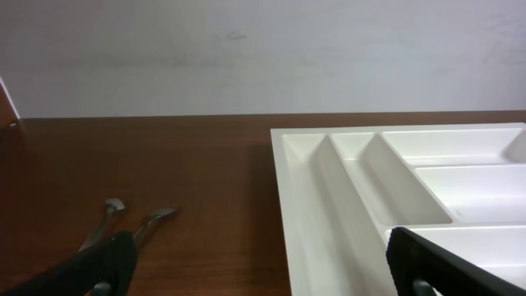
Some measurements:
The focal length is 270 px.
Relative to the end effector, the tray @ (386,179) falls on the right.
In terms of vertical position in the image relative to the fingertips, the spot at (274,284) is further down.
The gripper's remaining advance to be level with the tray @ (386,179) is 26.0 cm.
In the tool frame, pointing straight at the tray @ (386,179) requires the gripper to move down.
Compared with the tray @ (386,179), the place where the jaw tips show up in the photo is lower.
